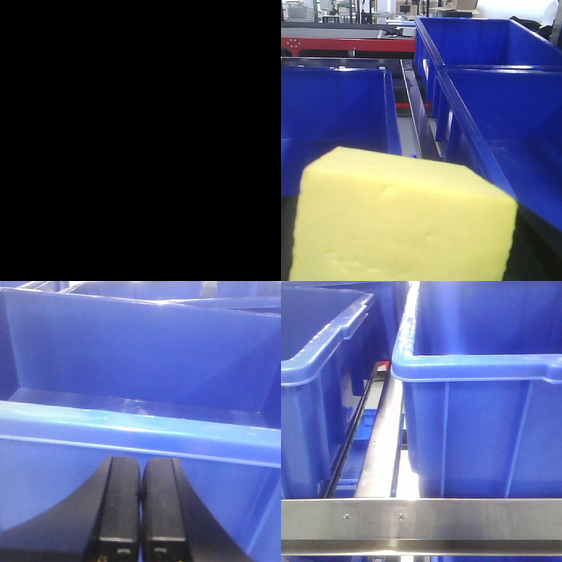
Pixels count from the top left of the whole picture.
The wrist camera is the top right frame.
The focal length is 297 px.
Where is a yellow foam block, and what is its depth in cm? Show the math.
Position in the image: (403, 221)
Endpoints: (295, 215), (513, 238)
Size in the image = √((513 − 295)² + (238 − 215)²) = 219 px
Actual size ≈ 6.1 cm
Depth = focal length × actual size / size in the image = 297 × 6.1 / 219 = 8.3 cm
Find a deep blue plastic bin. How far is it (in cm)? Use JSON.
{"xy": [322, 107], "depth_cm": 65.0}
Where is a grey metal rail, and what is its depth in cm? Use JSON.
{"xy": [413, 114], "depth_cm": 80.8}
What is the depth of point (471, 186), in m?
0.08
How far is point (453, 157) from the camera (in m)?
0.53
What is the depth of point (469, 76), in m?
0.61
